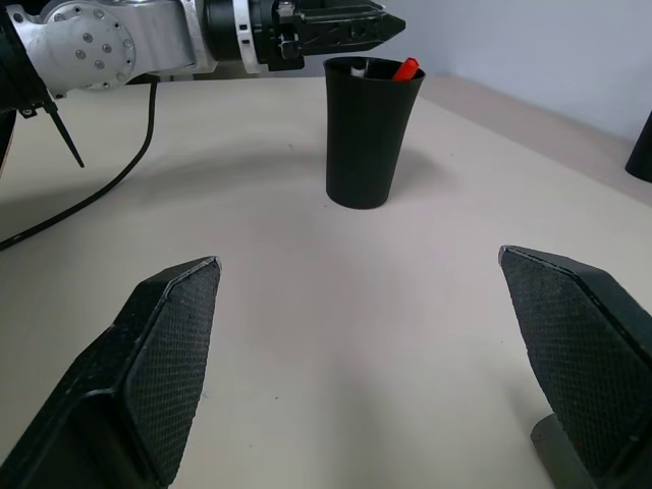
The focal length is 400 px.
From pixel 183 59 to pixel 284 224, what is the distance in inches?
5.81

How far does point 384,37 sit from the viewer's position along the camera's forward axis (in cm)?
29.1

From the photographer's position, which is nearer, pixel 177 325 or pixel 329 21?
pixel 177 325

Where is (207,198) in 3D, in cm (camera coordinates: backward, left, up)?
(-36.9, 10.4, 4.2)

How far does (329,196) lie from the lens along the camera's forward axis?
38.0cm

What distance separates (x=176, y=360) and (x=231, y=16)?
286mm

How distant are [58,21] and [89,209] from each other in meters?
0.146

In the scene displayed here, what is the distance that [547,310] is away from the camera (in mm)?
81

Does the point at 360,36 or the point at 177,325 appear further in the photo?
the point at 360,36

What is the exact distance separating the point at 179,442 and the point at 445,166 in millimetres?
441

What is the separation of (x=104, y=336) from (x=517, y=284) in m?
0.087

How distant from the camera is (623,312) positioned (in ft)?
0.215

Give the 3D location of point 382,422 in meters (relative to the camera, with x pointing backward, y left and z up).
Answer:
(-0.198, -0.031, -0.088)

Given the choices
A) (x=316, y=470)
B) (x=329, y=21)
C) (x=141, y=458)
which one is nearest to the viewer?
(x=141, y=458)

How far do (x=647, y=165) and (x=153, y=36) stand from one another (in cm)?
54.2

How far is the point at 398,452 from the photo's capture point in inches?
7.32

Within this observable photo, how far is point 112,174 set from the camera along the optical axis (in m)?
0.390

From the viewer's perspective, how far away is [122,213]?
1.119 ft

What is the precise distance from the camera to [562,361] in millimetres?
76

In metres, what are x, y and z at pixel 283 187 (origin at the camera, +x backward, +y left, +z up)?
(-0.394, 0.036, 0.055)

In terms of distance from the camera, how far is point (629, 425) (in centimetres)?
6.0

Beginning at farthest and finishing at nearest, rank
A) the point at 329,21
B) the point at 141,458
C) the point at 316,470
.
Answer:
1. the point at 329,21
2. the point at 316,470
3. the point at 141,458

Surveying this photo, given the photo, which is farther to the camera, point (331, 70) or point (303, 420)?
point (331, 70)
